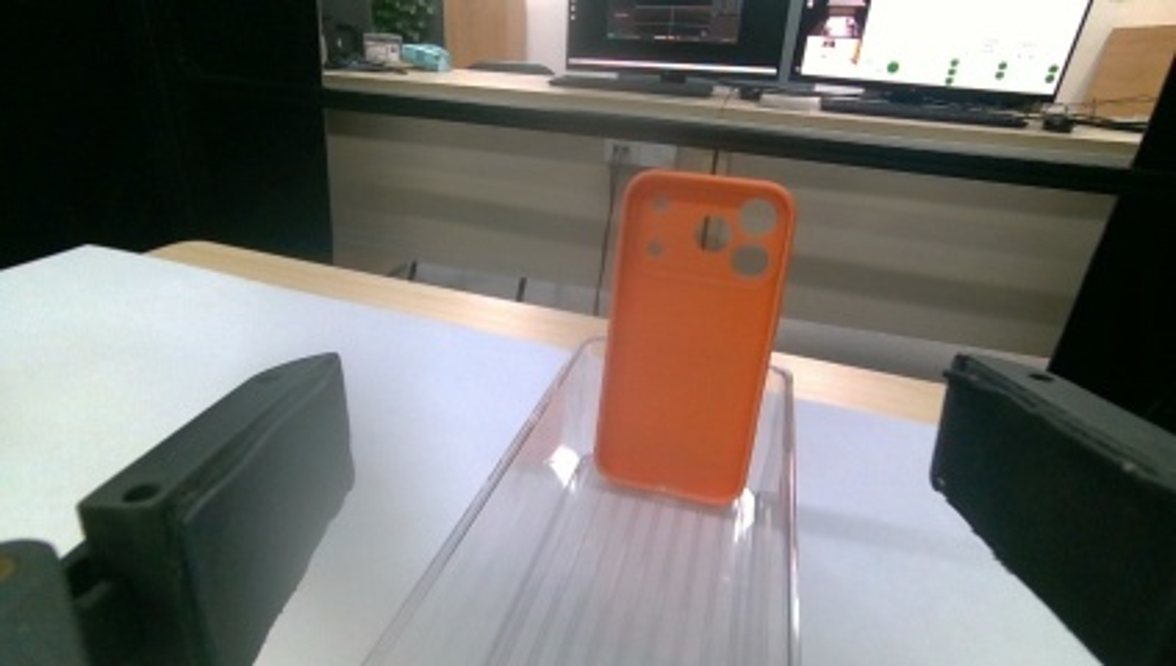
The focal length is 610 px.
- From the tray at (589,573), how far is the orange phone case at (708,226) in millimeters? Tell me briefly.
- Going straight from the tray at (589,573) to the orange phone case at (708,226) covers 160 millimetres.
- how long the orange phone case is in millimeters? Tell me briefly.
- Judging from the image, the orange phone case is about 153 millimetres long.
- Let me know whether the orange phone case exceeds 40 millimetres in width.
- Yes.
